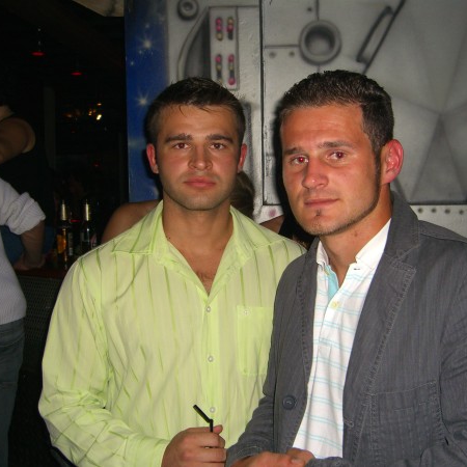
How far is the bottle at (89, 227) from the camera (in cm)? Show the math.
Opposite edges: (86, 200), (88, 251)
Real size ~ 17.5 cm
Size in pixels = sqrt((88 - 86)**2 + (251 - 200)**2) = 51 px
Focal length ~ 680 px
Distance = focal length * real size / size in pixels = 680 * 17.5 / 51 = 233.3 cm
